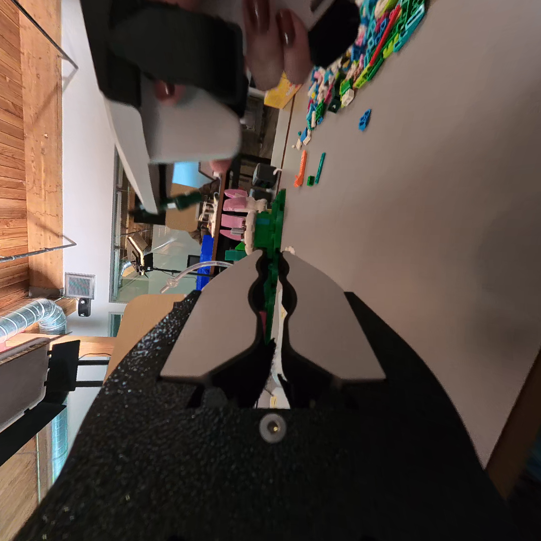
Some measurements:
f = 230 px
How far away does point 34,189 sit from the point where this was shot, in cm?
Close to 317.3 centimeters.
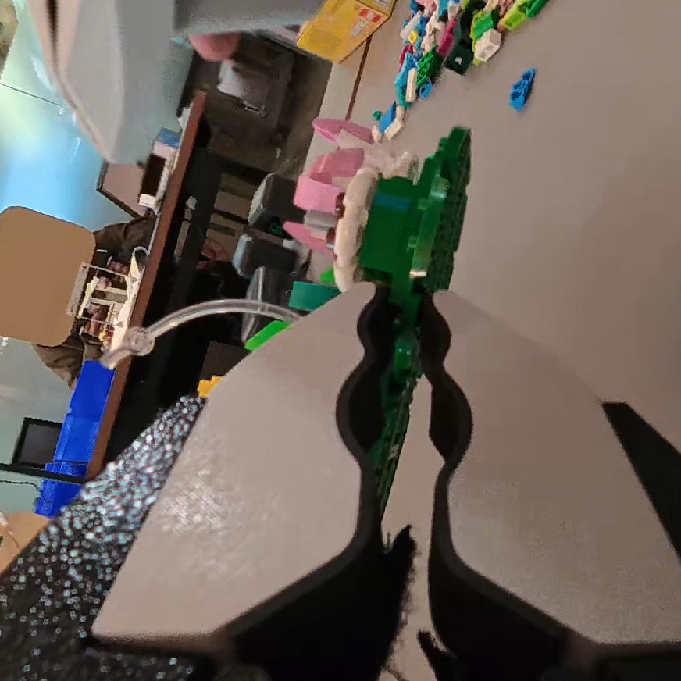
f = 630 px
How far away does point 417,65 sit from the point where this was shot, in cm?
Close to 49.2 centimeters.
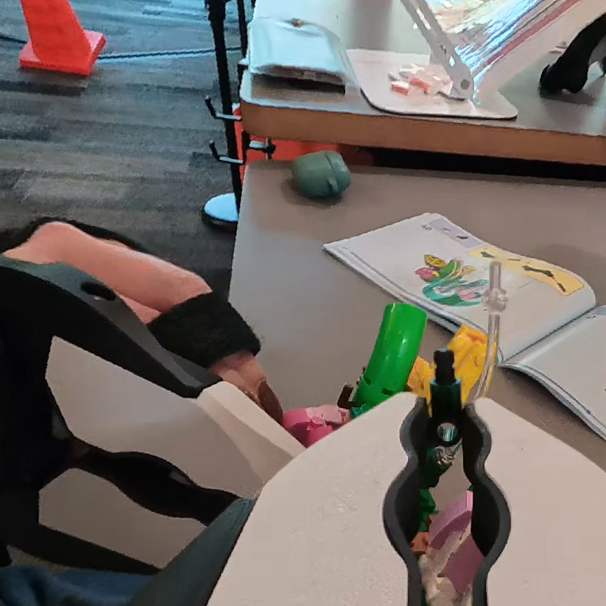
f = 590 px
How far away does point 80,196 sit from the point where this was shot, in cm?
Close to 227.1 centimeters.
